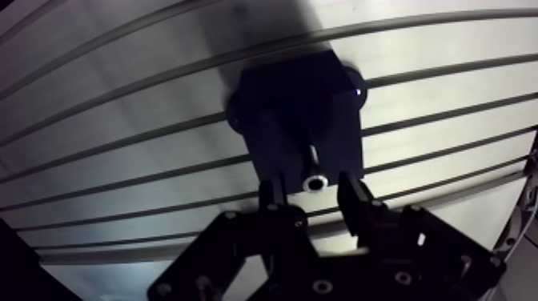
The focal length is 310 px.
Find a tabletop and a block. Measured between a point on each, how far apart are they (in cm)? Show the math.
Tabletop: at (448, 104), depth ≈ 25.1 cm
Block: at (280, 104), depth ≈ 18.0 cm
Offset across the image ≈ 17.1 cm
Depth offset = 25.1 − 18.0 = 7.1 cm
Total distance = √(offset across the image² + depth offset²) = √(17.1² + 7.1²) = 18.5 cm
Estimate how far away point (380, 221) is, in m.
0.118
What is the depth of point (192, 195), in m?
0.323
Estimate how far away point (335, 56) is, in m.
0.213
